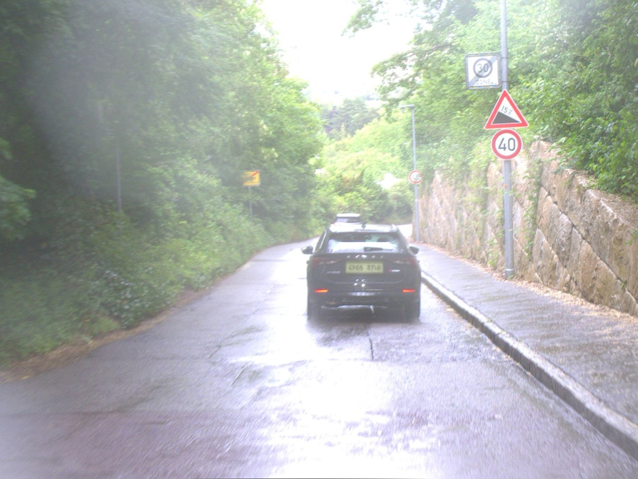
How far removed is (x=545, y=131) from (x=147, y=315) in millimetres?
13132

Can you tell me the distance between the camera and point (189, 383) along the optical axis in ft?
42.6

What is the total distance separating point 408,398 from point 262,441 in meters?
2.39

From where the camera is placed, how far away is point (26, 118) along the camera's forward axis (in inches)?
752

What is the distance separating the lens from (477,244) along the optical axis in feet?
127

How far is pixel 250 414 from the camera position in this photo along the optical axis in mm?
10618

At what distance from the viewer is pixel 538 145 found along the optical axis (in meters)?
30.1

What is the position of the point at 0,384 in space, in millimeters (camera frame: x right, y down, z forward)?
(-3029, 1370, 12946)

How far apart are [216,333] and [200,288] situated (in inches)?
370

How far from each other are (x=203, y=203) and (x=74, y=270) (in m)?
16.8

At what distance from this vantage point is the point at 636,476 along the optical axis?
26.2 ft

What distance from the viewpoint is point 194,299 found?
25309 mm

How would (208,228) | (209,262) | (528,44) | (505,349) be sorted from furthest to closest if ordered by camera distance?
(528,44)
(208,228)
(209,262)
(505,349)

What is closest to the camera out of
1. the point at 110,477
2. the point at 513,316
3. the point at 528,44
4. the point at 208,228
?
the point at 110,477

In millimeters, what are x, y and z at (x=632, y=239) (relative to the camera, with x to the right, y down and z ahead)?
(3976, 0, 17413)

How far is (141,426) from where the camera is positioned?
32.6 ft

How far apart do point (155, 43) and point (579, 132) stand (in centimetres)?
787

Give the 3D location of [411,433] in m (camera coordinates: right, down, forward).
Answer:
(0.65, 1.37, 9.70)

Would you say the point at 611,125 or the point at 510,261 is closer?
the point at 611,125

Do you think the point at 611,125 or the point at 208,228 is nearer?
the point at 611,125

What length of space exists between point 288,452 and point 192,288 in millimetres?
16659

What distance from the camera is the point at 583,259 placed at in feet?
68.0
